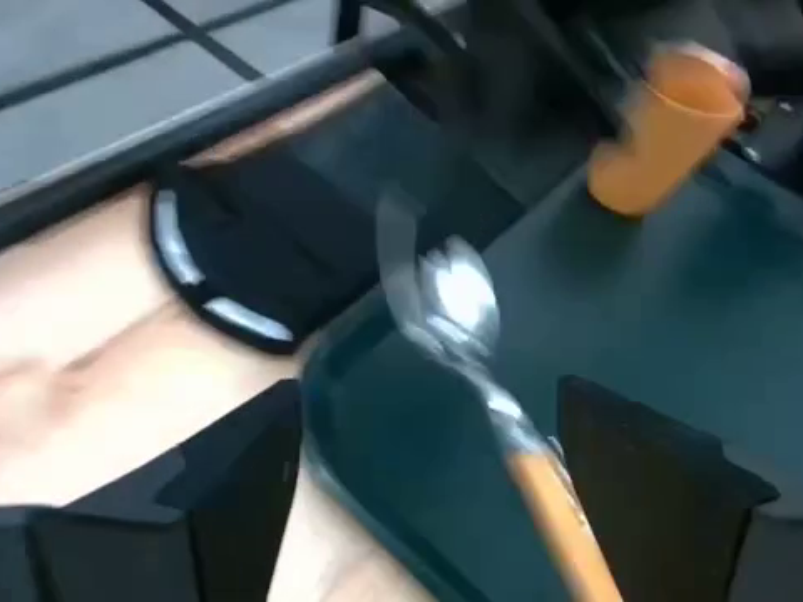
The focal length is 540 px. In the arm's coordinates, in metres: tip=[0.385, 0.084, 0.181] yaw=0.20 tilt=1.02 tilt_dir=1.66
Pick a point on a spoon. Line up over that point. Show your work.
Spoon: pixel (437, 286)
Spot straight below the gripper: (333, 582)
Error right in the picture ≈ 0.018 m
Error up in the picture ≈ 0.069 m
Picture right, in the arm's axes = (cos(yaw), sin(yaw)) = (cos(0.20), sin(0.20)) = (0.980, 0.199)
Picture up, in the arm's axes = (-sin(yaw), cos(yaw)) = (-0.199, 0.980)
Move = error right × picture right + error up × picture up = 0.018 × (0.980, 0.199) + 0.069 × (-0.199, 0.980) = (0.004, 0.071) m
Goal = tip + move = (0.385, 0.084) + (0.004, 0.071) = (0.389, 0.155) m
Distance to move = √(0.004² + 0.071²) = 0.071 m
Lined up before the move (within 0.02 m)? 0.071 ≥ 0.02, so no
